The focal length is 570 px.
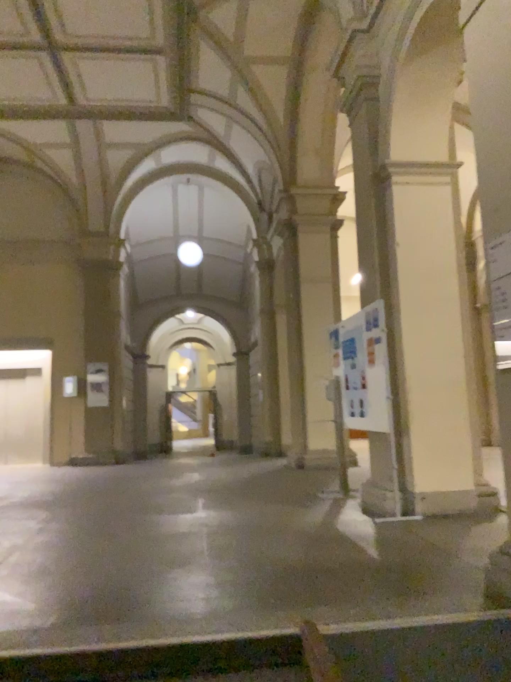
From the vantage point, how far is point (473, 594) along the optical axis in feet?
9.48

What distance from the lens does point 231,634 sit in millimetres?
2545

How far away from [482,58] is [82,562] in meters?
3.85

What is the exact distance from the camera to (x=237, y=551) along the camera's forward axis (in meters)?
3.92

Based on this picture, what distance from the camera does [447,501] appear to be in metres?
4.88

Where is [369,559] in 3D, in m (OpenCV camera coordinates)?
(0.73, 1.43, 3.60)

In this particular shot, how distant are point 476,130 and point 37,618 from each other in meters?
3.40

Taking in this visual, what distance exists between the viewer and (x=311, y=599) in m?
2.90

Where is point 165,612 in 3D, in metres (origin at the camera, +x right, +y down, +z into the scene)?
(-0.44, 1.39, 2.83)

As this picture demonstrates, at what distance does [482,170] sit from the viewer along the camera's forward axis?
3.08 meters

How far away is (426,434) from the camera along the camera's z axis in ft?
16.2

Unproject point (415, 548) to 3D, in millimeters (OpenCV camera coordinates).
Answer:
(1073, 1435, 3795)

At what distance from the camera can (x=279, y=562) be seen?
3619 mm

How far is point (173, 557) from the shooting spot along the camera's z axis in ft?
12.6
